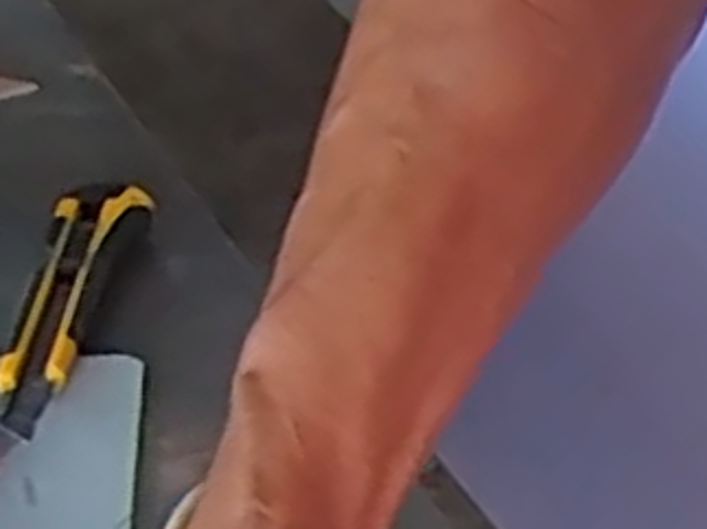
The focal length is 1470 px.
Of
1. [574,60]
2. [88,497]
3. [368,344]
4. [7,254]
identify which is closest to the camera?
[368,344]

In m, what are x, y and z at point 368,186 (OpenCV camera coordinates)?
(0.003, -0.018, 0.345)

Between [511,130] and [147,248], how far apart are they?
0.332 meters

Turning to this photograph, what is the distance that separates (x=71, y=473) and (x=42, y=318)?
0.246ft

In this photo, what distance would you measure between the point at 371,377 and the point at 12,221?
0.383m

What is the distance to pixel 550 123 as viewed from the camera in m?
0.361

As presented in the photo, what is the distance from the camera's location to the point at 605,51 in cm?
36.9

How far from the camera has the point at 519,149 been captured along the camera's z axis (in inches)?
14.05

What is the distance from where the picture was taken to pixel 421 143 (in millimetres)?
349

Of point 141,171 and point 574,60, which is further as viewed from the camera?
point 141,171

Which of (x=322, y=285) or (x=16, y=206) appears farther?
(x=16, y=206)

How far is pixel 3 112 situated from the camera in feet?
2.442

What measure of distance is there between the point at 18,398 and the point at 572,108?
29.2 cm

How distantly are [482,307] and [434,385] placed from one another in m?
0.024

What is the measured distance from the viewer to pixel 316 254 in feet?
1.106

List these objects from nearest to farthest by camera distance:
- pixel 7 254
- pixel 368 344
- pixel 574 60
1. pixel 368 344
2. pixel 574 60
3. pixel 7 254

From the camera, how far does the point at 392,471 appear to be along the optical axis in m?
0.333

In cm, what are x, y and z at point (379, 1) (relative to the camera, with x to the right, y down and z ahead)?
(0.6, -6.6, 37.2)

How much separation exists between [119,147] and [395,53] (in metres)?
0.360

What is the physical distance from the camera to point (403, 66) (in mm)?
359

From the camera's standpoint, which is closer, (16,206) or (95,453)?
(95,453)

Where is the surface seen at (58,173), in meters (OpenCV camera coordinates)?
(-0.139, -0.043, 0.685)

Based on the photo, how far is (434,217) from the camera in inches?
13.46
